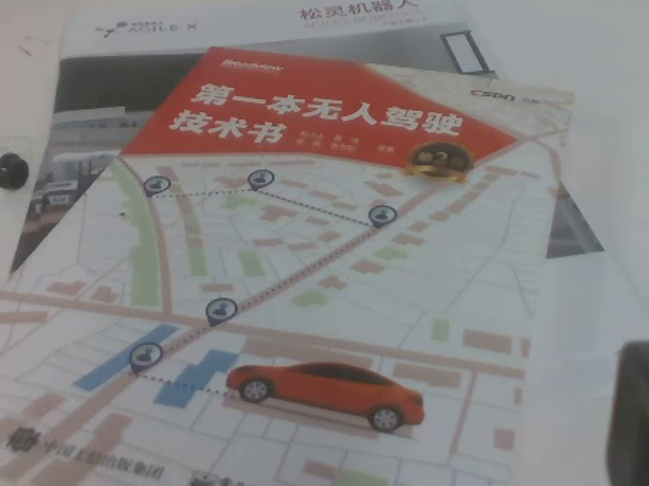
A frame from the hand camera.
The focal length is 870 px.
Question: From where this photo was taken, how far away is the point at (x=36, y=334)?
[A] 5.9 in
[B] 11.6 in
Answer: B

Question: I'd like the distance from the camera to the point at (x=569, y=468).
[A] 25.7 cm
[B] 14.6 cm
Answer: A

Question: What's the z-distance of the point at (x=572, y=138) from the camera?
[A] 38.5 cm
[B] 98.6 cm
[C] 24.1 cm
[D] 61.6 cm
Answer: A

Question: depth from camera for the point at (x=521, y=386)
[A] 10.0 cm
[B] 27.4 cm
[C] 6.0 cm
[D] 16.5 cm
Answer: B

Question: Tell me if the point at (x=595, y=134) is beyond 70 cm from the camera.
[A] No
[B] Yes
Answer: A

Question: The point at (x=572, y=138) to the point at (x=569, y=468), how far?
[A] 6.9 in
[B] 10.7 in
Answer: A

